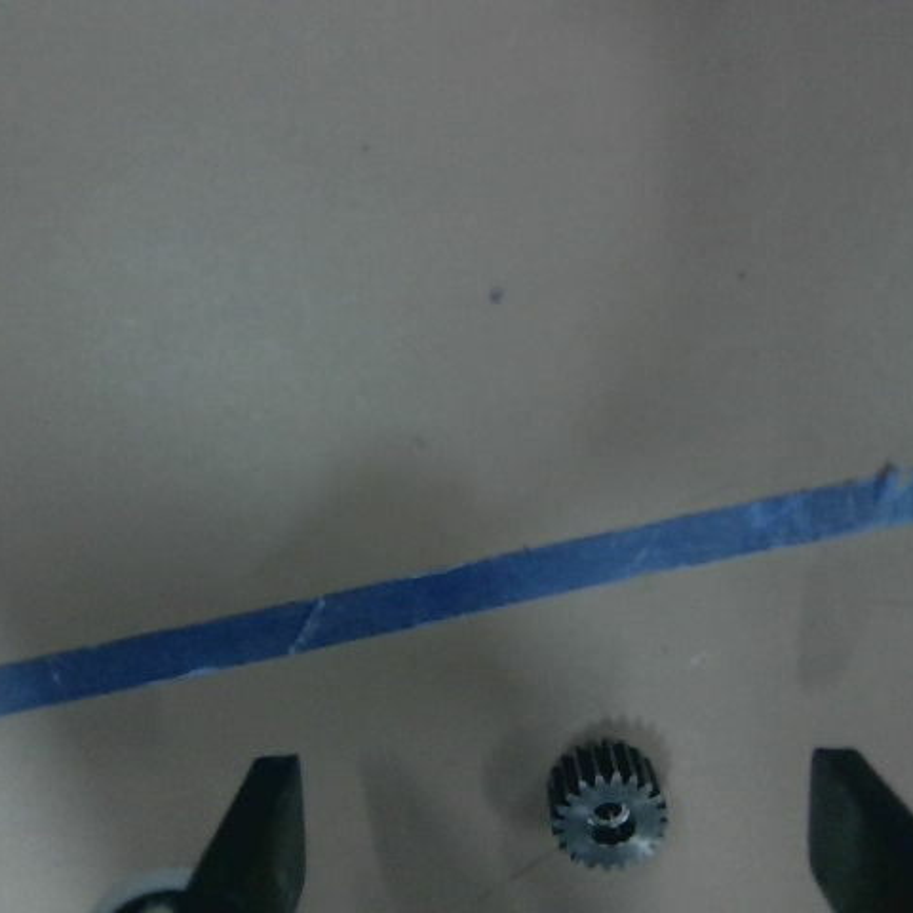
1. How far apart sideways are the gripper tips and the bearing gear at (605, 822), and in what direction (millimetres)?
right: 11 mm
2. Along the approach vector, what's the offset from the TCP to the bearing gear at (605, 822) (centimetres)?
about 0.7 cm
